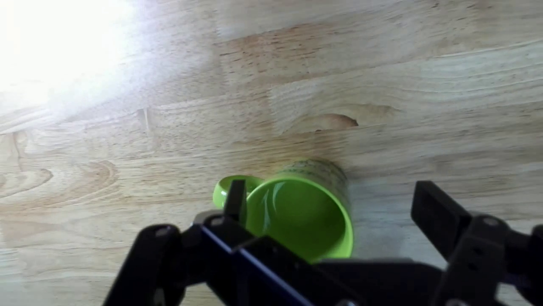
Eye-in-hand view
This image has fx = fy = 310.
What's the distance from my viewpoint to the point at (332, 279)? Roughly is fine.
78 millimetres.
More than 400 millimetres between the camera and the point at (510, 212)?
No.
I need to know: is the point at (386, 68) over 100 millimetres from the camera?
Yes.
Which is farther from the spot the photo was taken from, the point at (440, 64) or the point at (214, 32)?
The point at (214, 32).
